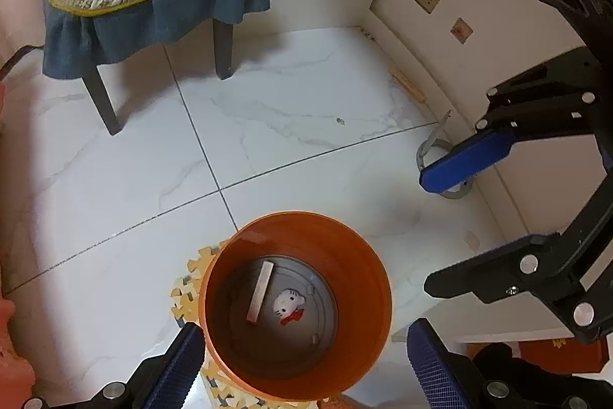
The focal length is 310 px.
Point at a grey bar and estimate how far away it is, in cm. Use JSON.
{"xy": [260, 292], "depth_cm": 54.3}
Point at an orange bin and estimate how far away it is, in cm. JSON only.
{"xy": [358, 266], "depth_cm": 41.5}
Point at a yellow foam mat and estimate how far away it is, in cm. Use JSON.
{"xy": [226, 401], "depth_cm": 56.3}
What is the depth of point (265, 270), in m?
0.551
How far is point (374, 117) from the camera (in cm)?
85.9
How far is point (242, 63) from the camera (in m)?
0.820
